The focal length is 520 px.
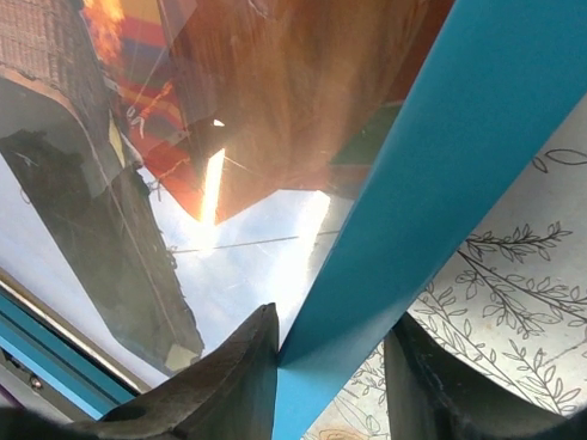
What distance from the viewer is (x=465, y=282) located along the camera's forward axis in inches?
5.41

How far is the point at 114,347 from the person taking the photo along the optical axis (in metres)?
0.30

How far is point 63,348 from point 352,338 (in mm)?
258

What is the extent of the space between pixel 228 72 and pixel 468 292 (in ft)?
0.29

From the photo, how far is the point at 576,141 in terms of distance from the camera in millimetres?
101

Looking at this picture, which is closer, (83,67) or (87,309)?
(83,67)

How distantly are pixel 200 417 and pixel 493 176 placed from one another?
2.31 inches

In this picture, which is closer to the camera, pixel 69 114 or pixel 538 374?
pixel 538 374

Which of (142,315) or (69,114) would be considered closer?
(69,114)

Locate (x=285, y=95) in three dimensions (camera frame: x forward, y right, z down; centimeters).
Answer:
(13.3, -0.2, -3.1)

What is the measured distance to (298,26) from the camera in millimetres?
121

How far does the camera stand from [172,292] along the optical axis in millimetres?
223

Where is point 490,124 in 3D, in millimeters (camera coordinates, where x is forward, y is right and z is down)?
(79, 31, -15)

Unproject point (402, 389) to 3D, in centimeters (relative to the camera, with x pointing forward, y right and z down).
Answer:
(10.4, 2.3, 3.5)

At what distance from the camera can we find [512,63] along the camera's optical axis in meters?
0.07

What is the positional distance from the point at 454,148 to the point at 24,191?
220 mm

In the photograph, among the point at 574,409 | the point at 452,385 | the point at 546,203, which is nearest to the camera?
the point at 452,385

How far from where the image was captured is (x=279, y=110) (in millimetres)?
138

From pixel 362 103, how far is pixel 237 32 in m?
0.04

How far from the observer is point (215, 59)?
13.9 centimetres

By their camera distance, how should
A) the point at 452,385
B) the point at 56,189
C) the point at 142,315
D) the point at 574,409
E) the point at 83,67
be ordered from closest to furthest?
the point at 452,385
the point at 574,409
the point at 83,67
the point at 56,189
the point at 142,315

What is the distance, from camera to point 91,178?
206 millimetres

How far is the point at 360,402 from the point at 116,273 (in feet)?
0.41
